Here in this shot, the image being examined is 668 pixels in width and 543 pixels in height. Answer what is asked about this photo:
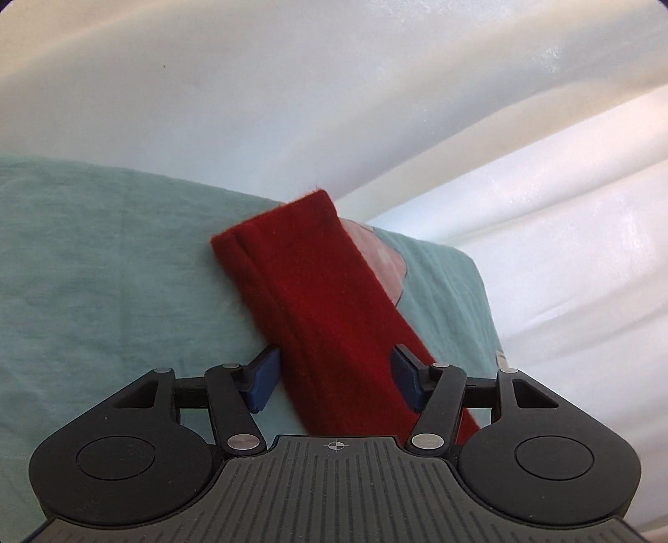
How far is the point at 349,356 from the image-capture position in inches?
5.99

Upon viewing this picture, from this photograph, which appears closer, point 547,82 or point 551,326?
point 547,82

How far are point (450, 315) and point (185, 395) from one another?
0.840ft

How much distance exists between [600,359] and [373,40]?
0.43 meters

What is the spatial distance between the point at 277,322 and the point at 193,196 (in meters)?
0.08

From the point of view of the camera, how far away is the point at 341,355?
5.93 inches

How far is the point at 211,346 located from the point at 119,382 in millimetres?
47

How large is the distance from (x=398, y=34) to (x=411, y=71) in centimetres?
3.9

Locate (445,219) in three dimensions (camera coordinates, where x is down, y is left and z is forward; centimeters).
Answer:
(-8.4, -14.2, 37.8)

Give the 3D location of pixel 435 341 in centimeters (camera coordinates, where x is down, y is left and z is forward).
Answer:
(4.7, -8.7, 25.8)

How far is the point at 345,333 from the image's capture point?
157mm

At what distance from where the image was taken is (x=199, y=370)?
0.13 m

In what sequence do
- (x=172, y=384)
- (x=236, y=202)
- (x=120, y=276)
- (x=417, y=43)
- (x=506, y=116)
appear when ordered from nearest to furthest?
(x=172, y=384) < (x=120, y=276) < (x=236, y=202) < (x=417, y=43) < (x=506, y=116)

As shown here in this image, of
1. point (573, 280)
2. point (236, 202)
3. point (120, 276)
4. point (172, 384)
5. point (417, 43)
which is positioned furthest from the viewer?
point (573, 280)

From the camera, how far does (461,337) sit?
0.29 meters

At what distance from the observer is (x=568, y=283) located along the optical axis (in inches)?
12.62

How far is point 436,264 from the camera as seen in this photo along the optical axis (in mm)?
315

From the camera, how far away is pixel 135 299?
0.12 meters

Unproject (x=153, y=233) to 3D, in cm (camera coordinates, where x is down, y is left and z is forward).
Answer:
(-2.5, 8.5, 13.3)

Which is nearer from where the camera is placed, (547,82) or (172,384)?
(172,384)

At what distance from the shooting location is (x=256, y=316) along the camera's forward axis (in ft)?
0.50

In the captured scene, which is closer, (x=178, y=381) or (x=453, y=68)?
(x=178, y=381)

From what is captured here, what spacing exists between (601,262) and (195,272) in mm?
415
